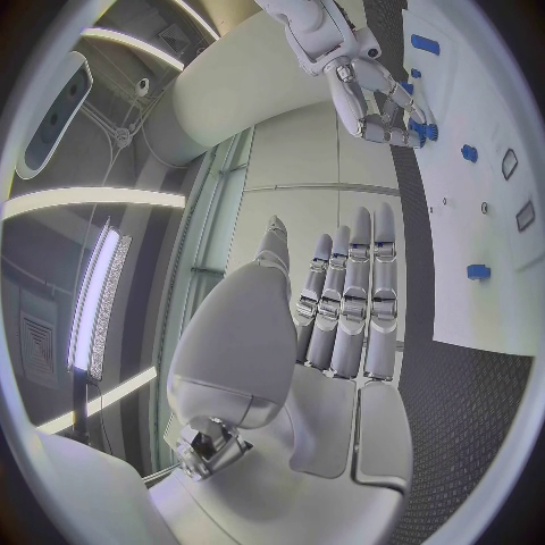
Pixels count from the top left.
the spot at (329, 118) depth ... 39 in
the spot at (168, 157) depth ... 52 in
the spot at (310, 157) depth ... 40 in
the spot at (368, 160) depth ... 33 in
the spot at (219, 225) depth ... 58 in
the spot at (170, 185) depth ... 57 in
